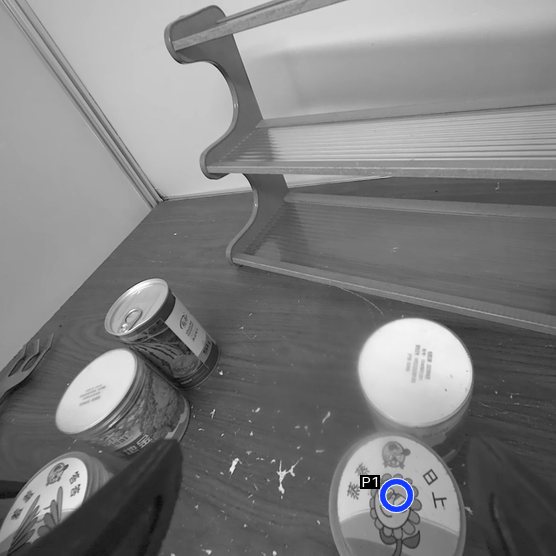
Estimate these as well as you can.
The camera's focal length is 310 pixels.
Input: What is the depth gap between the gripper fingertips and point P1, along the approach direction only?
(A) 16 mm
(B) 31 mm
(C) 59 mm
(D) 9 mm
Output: (C) 59 mm
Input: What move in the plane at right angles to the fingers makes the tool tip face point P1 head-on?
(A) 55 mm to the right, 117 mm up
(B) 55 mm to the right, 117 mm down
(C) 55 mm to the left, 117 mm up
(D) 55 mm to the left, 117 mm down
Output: (B) 55 mm to the right, 117 mm down
